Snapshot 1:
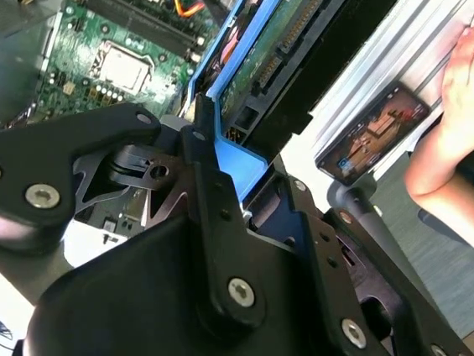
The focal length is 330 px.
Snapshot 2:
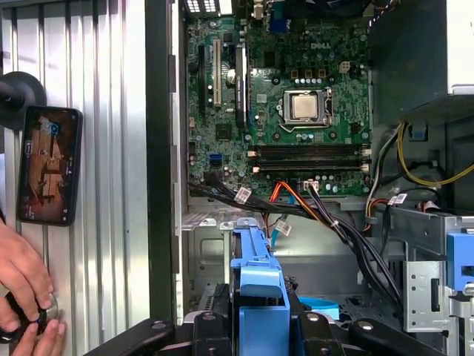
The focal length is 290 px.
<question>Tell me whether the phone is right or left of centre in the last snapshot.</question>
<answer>left</answer>
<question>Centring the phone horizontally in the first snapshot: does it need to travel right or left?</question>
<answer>left</answer>
